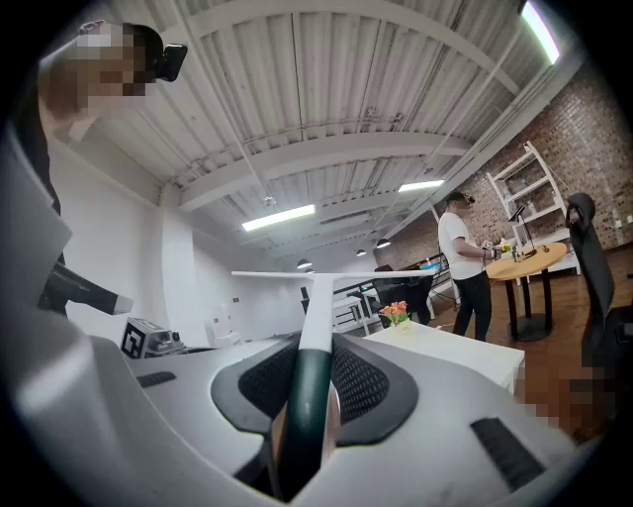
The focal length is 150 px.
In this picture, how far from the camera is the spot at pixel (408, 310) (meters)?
1.33
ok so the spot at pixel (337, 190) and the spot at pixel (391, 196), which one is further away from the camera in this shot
spot at pixel (391, 196)
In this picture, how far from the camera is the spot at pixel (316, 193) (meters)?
2.95
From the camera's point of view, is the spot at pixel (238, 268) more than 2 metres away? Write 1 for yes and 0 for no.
1
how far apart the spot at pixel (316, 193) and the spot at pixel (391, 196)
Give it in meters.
2.15
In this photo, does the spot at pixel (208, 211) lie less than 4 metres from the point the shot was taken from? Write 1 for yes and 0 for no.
1
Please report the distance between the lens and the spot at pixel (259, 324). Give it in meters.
3.35
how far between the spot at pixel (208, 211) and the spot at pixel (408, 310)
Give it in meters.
3.30
